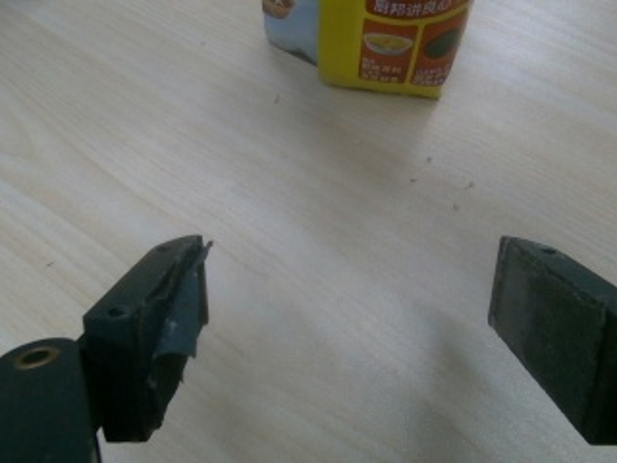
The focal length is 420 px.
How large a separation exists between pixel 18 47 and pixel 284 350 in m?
0.171

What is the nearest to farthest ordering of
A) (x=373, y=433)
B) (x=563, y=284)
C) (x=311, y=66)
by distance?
(x=563, y=284), (x=373, y=433), (x=311, y=66)

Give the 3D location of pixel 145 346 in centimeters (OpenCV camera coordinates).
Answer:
(-2.4, 1.7, 6.2)

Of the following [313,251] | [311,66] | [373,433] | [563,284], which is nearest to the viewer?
[563,284]

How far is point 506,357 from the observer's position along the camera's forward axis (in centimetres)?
11.8

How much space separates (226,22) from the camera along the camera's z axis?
182mm

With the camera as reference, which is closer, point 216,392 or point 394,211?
point 216,392

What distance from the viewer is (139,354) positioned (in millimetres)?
61

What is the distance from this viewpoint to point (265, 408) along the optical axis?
0.113 meters

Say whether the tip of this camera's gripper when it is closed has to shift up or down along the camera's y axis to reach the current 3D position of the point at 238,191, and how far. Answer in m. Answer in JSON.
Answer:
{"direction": "up", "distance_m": 0.020}

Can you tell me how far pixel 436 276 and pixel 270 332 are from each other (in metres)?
0.053

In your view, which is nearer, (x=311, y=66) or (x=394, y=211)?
(x=394, y=211)

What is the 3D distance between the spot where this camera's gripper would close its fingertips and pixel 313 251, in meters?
0.022

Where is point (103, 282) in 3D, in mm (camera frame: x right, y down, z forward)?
(-63, 16, 129)

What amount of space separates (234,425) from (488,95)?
14.7 centimetres

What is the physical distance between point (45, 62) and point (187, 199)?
0.312 feet

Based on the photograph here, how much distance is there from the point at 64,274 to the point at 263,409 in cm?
7.5

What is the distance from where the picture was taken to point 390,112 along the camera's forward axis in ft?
0.519

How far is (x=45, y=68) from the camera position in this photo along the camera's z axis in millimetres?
171

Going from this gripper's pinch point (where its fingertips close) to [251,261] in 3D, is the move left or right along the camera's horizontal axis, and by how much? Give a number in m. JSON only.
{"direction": "left", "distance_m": 0.027}

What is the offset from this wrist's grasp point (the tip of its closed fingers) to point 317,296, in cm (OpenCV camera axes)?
(-0.7, 1.3, 1.4)

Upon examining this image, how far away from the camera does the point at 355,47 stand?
0.137 meters

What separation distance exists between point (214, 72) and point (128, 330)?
0.442ft

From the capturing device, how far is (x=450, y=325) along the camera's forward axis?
0.122 metres

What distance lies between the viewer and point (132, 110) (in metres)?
0.160

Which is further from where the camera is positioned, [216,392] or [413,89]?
[413,89]

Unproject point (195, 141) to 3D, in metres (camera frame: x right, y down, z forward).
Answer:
(-0.041, -0.033, 0.153)
